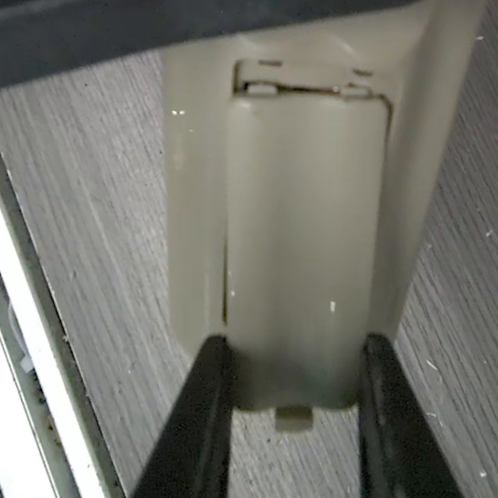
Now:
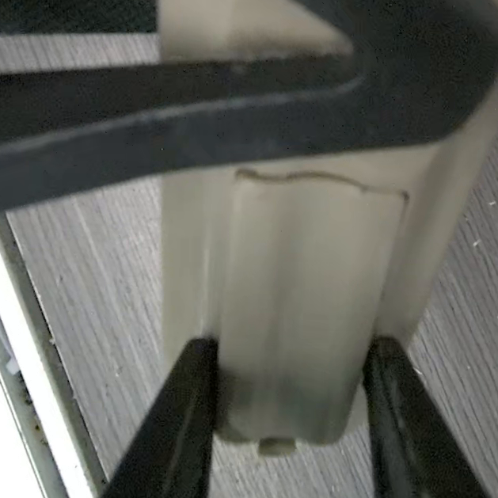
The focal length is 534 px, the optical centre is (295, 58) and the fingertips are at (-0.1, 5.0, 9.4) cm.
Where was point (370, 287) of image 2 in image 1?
[364, 214]
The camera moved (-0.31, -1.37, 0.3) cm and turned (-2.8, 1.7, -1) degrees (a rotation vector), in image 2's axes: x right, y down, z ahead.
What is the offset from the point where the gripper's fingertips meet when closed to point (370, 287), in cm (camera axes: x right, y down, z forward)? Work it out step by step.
Same point in image 1: (364, 214)
Lens distortion: small
Without the rotation = (364, 214) rotated by (2.8, -1.7, 1) degrees = (345, 187)
Parallax in y = 187 - 287 = -100 px
Pixels from centre = 187 - 58 = 129 px
Depth = (focal length · move down - pixels from centre · move ahead) / parallax = (534 · (-1.37) - 129 · 0.3) / (-100) = (-731.58 - 38.7) / (-100) = -770.28 / (-100) = 7.7 cm
Right of the camera ≈ 1.1 cm
Down from the camera ≈ 3.1 cm
Offset = (right, down, depth) - fingertips = (1.1, 3.1, 7.7) - (-0.1, 5.0, 9.4) = (1.2, -1.9, -1.7) cm
Between the fingers? no
